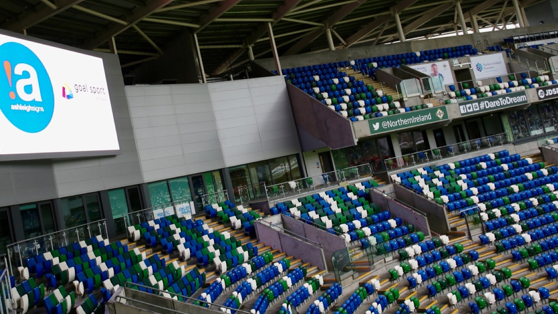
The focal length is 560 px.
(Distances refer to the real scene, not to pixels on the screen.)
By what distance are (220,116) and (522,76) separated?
62.5ft

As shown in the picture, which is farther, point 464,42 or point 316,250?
point 464,42

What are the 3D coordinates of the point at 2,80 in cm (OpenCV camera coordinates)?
(-772, -215, 1534)

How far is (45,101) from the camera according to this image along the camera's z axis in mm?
16632

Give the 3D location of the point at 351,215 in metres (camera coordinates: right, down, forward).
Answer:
(2.79, 2.25, 21.50)

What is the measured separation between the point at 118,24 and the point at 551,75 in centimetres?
2421

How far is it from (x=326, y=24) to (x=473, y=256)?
1859cm

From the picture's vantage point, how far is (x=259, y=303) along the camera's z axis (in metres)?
12.9

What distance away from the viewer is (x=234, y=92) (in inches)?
978

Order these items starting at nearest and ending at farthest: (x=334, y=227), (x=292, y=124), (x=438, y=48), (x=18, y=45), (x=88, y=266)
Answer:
(x=88, y=266)
(x=18, y=45)
(x=334, y=227)
(x=292, y=124)
(x=438, y=48)

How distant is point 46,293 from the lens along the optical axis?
11851 mm

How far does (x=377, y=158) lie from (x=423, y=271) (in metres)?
11.9

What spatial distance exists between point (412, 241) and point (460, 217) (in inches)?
137

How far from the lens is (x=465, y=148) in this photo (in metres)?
27.0

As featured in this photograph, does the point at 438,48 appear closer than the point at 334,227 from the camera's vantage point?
No

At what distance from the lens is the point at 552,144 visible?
2861 centimetres

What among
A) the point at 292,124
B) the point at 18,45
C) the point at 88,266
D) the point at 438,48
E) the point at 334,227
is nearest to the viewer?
the point at 88,266

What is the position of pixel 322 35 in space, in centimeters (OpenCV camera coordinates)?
(299, -838, 3858)

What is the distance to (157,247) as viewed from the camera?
17323 mm

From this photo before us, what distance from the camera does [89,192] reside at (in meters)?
18.2

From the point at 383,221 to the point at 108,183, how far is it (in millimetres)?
10372

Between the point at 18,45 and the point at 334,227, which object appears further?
the point at 334,227

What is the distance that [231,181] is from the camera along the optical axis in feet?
78.3
